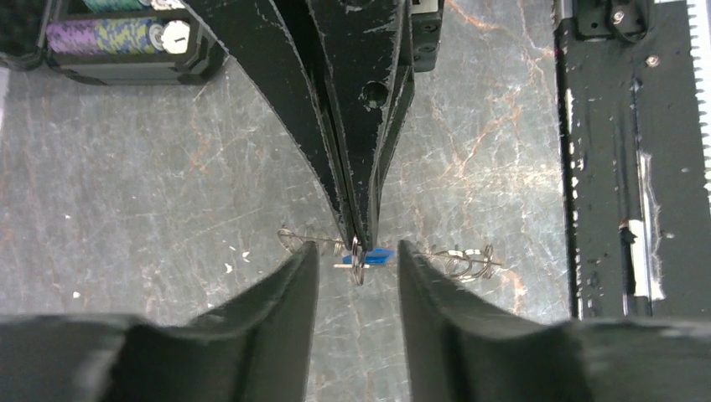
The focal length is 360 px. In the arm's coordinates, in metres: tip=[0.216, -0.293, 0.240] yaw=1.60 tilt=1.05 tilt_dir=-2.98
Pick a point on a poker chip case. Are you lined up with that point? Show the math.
Poker chip case: at (95, 42)
Spot straight below the gripper: (359, 247)
Gap right in the picture ≈ -0.331 m
Gap up in the picture ≈ 0.233 m
Picture right, in the arm's axes = (cos(yaw), sin(yaw)) = (cos(1.60), sin(1.60)) = (-0.029, 1.000)
Picture up, in the arm's axes = (-sin(yaw), cos(yaw)) = (-1.000, -0.029)
Move = gap right * picture right + gap up * picture up = -0.331 * (-0.029, 1.000) + 0.233 * (-1.000, -0.029) = (-0.223, -0.338) m
Goal = tip + move = (0.216, -0.293) + (-0.223, -0.338) = (-0.007, -0.631) m
Distance to move = sqrt((-0.223)^2 + (-0.338)^2) = 0.405 m
Lined up (within 0.02 m)? 0.405 >= 0.02, so no
